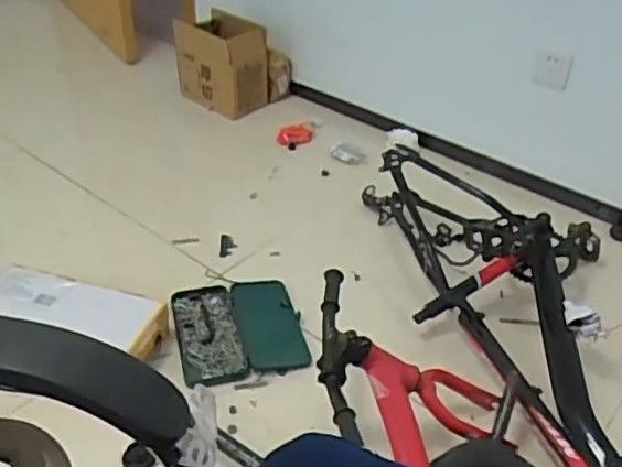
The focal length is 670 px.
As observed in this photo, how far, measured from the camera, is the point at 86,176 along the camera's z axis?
5.653ft

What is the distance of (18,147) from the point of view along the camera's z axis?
183.7 cm

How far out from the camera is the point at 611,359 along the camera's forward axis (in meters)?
1.306

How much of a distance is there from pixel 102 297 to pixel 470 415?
726 mm

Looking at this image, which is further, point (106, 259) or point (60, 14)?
point (60, 14)

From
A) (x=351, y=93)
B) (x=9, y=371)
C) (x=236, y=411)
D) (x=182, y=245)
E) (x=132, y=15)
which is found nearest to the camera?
(x=9, y=371)

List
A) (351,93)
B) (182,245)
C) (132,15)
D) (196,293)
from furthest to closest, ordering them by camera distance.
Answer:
(132,15), (351,93), (182,245), (196,293)

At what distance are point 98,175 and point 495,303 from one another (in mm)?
1026

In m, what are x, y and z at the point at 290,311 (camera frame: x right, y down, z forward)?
(-0.042, 0.158, 1.358)

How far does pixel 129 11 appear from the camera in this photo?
93.64 inches

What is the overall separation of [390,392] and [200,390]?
1.894 ft

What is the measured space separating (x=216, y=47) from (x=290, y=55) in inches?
10.03

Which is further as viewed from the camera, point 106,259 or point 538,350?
point 106,259

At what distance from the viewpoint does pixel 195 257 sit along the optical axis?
1.510 m

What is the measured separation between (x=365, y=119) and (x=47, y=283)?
3.532ft

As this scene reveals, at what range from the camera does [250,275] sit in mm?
1464

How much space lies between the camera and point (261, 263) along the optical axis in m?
1.497

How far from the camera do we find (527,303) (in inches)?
58.24

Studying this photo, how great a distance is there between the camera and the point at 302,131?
74.38 inches

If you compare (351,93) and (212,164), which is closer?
(212,164)

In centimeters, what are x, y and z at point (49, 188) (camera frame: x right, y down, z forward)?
(-71.1, -12.1, 180.9)

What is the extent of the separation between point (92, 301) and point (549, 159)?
103.0cm

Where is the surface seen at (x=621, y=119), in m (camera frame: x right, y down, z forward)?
(0.676, -0.249, 1.451)
